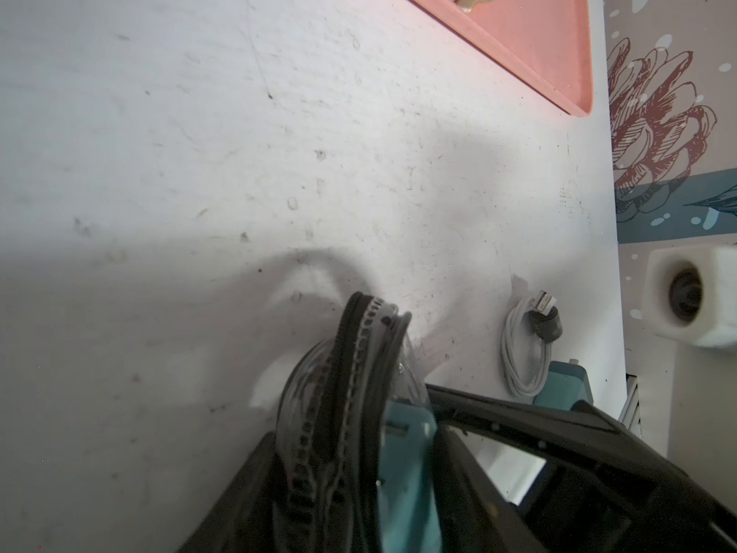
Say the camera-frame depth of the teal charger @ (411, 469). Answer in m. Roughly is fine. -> 0.09 m
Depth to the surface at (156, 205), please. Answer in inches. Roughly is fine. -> 3 in
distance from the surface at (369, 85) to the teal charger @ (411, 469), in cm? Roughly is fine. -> 13 cm
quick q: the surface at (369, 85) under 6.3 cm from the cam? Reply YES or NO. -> NO
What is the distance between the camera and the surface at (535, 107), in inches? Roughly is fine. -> 10 in
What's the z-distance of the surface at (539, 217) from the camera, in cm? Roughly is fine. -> 26 cm
